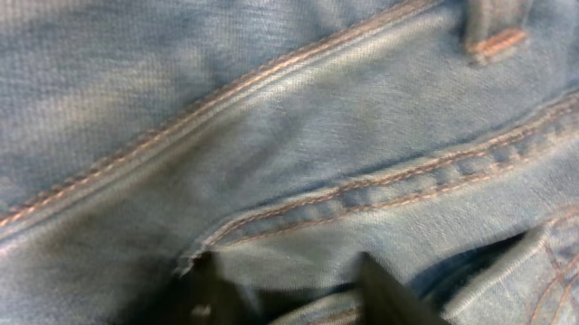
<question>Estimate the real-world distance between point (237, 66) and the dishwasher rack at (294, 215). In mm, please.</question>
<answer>I don't see the dishwasher rack anywhere in the frame.</answer>
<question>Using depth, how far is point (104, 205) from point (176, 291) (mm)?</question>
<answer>44 mm</answer>
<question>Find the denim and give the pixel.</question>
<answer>(271, 135)</answer>
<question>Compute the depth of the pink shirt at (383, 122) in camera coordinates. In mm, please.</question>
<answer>There isn't a pink shirt in this view.</answer>
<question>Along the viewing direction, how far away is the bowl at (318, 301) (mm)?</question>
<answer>This image doesn't seem to have a bowl in it.</answer>
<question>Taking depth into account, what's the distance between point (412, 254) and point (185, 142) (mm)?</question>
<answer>98 mm</answer>
